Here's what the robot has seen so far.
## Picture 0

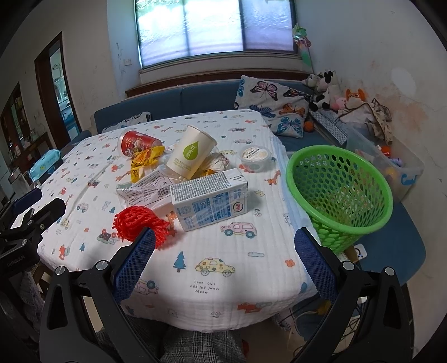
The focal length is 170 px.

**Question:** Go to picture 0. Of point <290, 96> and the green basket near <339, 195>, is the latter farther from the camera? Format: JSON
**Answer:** {"result": false}

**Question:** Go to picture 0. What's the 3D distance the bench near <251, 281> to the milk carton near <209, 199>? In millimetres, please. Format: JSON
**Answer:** {"result_mm": 123}

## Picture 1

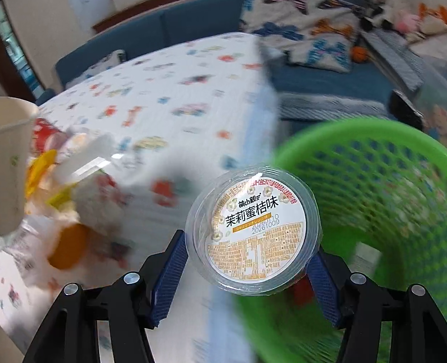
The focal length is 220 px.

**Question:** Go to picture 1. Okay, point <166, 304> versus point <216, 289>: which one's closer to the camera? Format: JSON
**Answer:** {"result": "point <166, 304>"}

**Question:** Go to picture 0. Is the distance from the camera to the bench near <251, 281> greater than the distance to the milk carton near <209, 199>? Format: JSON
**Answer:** {"result": false}

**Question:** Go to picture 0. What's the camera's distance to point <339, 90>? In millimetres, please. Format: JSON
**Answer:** {"result_mm": 977}

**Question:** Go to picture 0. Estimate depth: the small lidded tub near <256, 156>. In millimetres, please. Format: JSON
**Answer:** {"result_mm": 351}

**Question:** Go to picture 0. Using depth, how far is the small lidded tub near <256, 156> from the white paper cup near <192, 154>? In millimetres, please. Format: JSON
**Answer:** {"result_mm": 138}

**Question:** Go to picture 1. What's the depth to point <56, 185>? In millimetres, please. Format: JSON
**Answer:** {"result_mm": 249}

